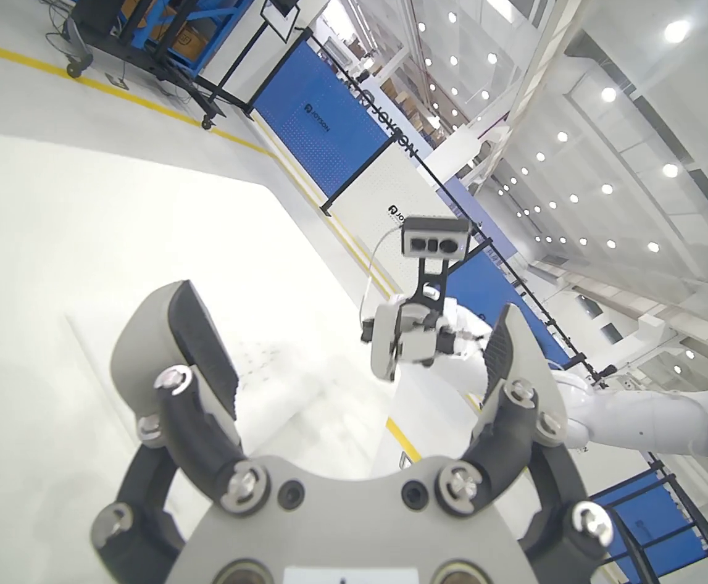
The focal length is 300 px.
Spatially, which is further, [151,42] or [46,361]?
[151,42]

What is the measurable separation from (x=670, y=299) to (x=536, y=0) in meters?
6.115

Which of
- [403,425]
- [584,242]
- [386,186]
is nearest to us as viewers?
[403,425]

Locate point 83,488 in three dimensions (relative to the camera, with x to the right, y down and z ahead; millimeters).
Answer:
(-191, 138, 192)

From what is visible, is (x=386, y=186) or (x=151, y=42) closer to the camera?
(x=151, y=42)

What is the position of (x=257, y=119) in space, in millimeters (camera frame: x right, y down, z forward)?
(-1120, -2003, 3375)

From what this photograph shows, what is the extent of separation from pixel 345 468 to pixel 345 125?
3.323 meters

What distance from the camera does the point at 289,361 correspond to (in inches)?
17.15

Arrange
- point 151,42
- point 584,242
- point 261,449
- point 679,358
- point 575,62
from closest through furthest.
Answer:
point 261,449 → point 151,42 → point 575,62 → point 679,358 → point 584,242

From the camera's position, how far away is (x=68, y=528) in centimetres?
17.3

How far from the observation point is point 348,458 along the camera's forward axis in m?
0.421

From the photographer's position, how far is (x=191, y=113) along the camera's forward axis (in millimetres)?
2254

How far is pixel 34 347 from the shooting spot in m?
0.216

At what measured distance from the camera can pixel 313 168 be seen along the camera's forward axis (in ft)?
10.805

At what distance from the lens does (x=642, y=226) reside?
524.8 centimetres

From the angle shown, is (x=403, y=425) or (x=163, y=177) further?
(x=403, y=425)

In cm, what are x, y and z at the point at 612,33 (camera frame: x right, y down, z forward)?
(349.2, -349.4, 349.5)

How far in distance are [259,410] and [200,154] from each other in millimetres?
2193

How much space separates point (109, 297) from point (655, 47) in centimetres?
582.5

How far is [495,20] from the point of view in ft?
15.517

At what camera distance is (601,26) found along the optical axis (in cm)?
355.3

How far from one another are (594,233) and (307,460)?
8.436m

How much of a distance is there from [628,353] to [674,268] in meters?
1.913
